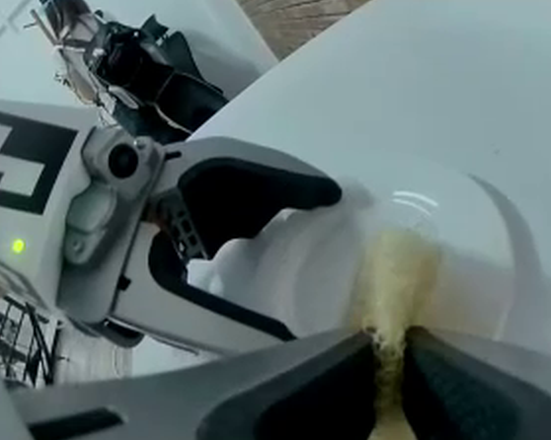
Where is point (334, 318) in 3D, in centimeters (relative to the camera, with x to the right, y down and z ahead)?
(3.0, 5.4, 15.9)

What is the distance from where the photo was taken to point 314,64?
17.16 inches

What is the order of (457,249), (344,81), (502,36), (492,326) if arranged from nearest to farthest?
(492,326) → (457,249) → (502,36) → (344,81)

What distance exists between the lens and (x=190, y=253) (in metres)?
0.245

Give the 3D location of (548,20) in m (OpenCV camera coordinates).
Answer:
(0.234, -0.186, 0.156)

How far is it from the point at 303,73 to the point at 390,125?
0.273 metres

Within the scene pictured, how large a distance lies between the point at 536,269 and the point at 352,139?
180mm

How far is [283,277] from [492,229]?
132mm

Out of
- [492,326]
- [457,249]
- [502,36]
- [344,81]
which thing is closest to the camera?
[492,326]

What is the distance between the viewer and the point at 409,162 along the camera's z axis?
180mm

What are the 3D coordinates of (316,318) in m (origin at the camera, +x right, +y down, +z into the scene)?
(0.021, 0.055, 0.165)

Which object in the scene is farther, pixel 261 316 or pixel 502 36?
pixel 502 36

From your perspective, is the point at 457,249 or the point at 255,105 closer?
the point at 457,249

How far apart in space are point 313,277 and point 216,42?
2750 millimetres

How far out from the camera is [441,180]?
154 millimetres

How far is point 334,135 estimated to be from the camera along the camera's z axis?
263 mm

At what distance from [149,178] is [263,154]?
0.218 ft

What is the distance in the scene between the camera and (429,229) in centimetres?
14.2

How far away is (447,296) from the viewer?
120 millimetres

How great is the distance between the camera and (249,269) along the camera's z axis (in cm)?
23.1

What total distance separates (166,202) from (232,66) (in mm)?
2724

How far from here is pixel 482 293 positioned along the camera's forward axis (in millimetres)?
107
